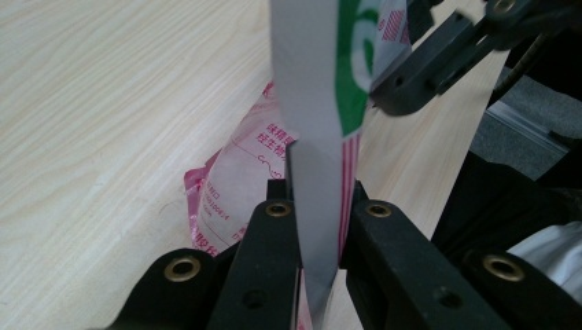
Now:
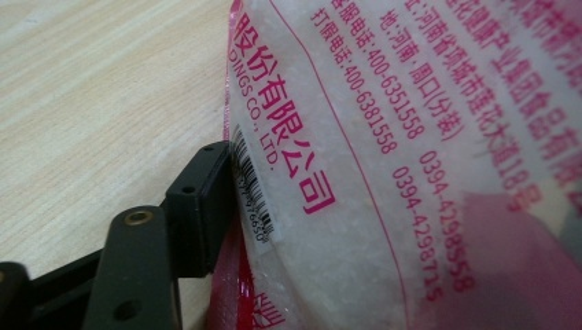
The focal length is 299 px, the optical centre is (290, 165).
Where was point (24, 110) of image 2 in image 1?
[107, 245]
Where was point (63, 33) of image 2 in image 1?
[118, 188]
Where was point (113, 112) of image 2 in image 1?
[155, 238]
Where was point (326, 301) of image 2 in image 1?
out of view
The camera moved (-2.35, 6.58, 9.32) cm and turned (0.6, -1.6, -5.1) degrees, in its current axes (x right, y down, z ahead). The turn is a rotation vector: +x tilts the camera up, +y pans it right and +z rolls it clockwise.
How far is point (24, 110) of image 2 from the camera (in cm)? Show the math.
Same point in image 1: (107, 245)
Lens distortion: small
Without the rotation = (107, 245) rotated by (-0.6, 1.6, 5.1) degrees = (111, 231)
Parallax in y = 231 - 110 = 121 px
Pixels from centre = 231 - 165 = 66 px
Depth = (focal length × move down - pixels from centre × move ahead) / parallax = (299 × 6.58 - 66 × 9.32) / 121 = (1967.42 - 615.12) / 121 = 1352.3 / 121 = 11.2 cm
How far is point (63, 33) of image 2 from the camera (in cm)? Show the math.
Same point in image 1: (118, 188)
Lens distortion: small
Without the rotation = (118, 188) rotated by (-0.6, 1.6, 5.1) degrees = (127, 176)
Parallax in y = 176 - 33 = 143 px
Pixels from centre = 176 - 165 = 11 px
Depth = (focal length × move down - pixels from centre × move ahead) / parallax = (299 × 6.58 - 11 × 9.32) / 143 = (1967.42 - 102.52) / 143 = 1864.9 / 143 = 13.0 cm
